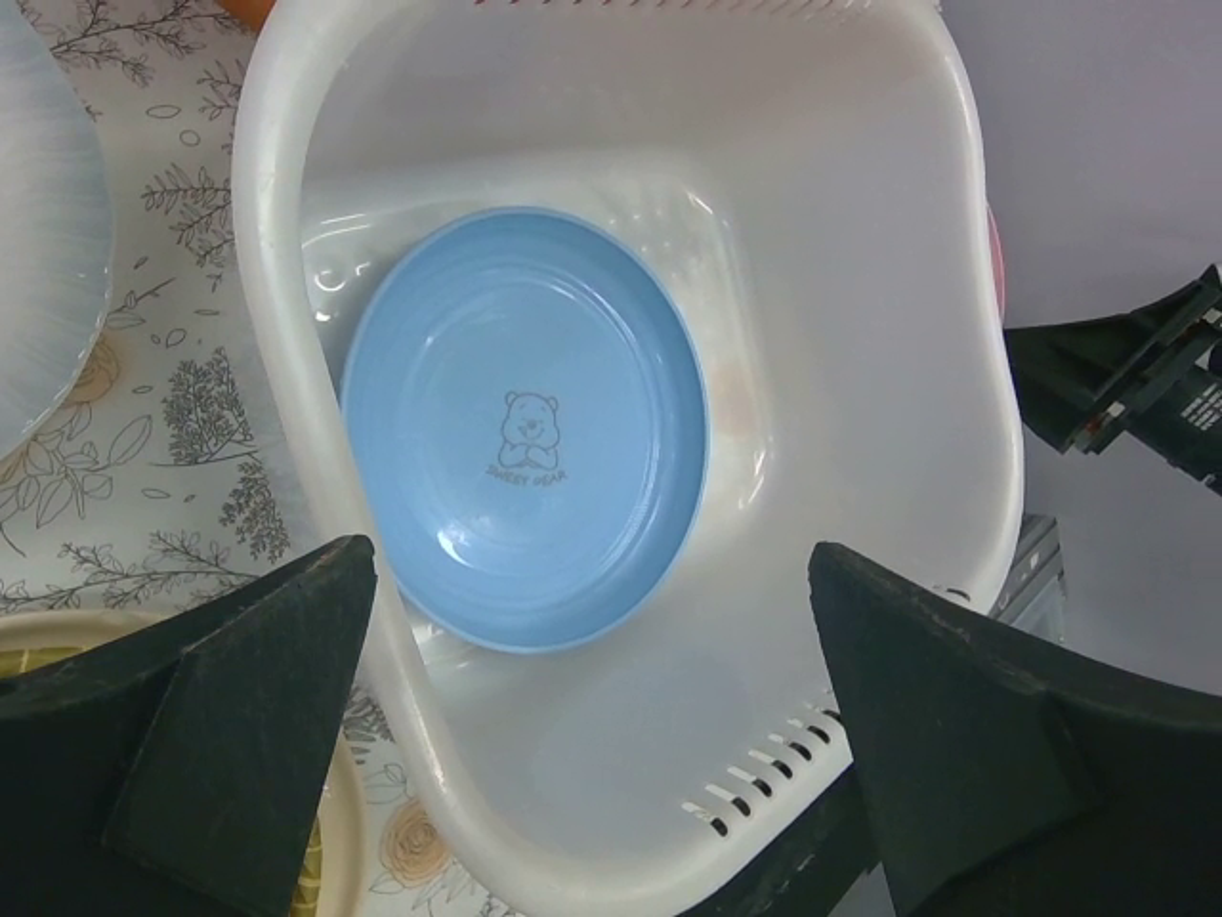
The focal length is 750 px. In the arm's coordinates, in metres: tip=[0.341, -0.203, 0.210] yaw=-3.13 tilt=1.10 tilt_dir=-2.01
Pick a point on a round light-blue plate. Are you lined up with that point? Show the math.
Round light-blue plate: at (526, 430)
Where the gripper would land if it went straight down: (283, 527)
Error right in the image ≈ 0.107 m
Error up in the image ≈ 0.044 m
Image right, in the arm's axes = (cos(yaw), sin(yaw)) = (cos(-3.13), sin(-3.13)) = (-1.000, -0.012)
Image up, in the arm's axes = (-sin(yaw), cos(yaw)) = (0.012, -1.000)
Move = error right * image right + error up * image up = 0.107 * (-1.000, -0.012) + 0.044 * (0.012, -1.000) = (-0.106, -0.045) m
Goal = tip + move = (0.341, -0.203) + (-0.106, -0.045) = (0.235, -0.248) m
Length of the move = sqrt((-0.106)^2 + (-0.045)^2) = 0.115 m
Lined up (within 0.02 m)? 0.115 >= 0.02, so no
